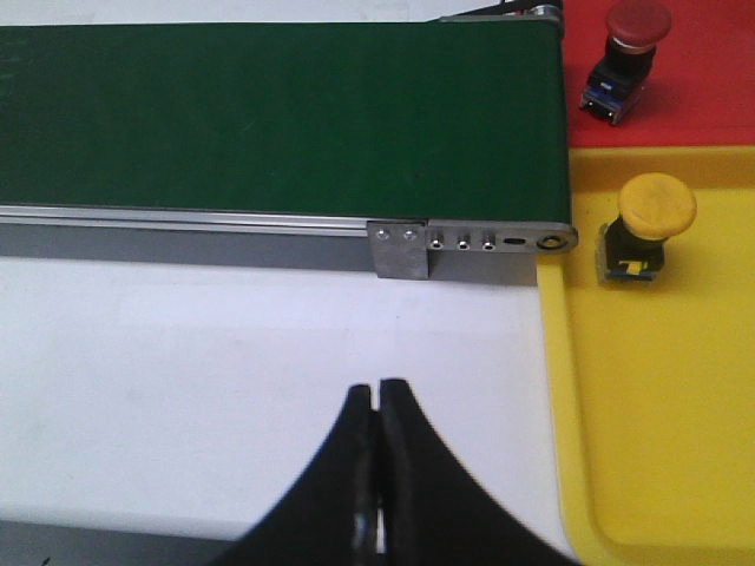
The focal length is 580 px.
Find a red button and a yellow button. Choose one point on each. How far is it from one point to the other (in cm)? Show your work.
Red button: pixel (638, 22), depth ≈ 35.0 cm
Yellow button: pixel (656, 203), depth ≈ 29.6 cm
Gap across the image ≈ 11.5 cm
Depth gap = 35.0 − 29.6 = 5.4 cm
Straight-line distance = √(gap across the image² + depth gap²) = √(11.5² + 5.4²) = 12.7 cm
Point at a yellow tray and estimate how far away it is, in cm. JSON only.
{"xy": [651, 360], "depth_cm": 33.6}
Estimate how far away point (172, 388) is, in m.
0.362
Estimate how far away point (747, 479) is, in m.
0.305
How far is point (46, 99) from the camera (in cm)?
38.5
